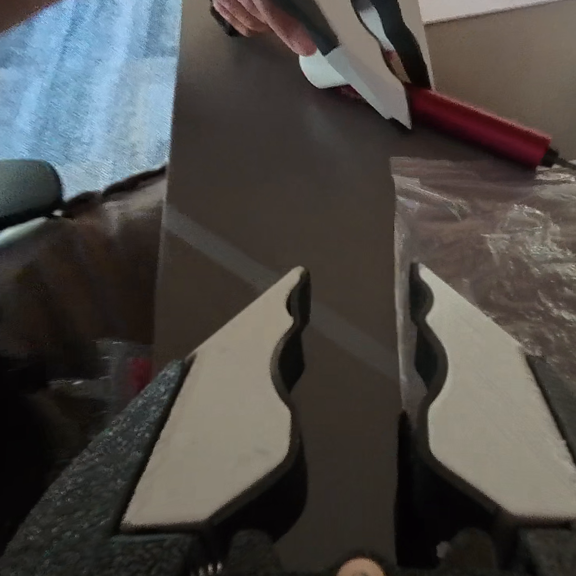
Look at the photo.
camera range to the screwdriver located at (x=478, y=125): 0.235m
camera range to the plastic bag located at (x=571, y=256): 0.199m
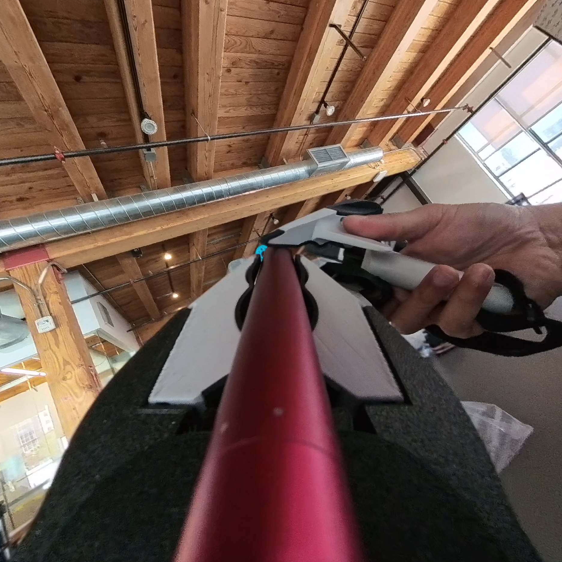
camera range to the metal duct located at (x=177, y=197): 2.721m
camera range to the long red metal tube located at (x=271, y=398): 0.049m
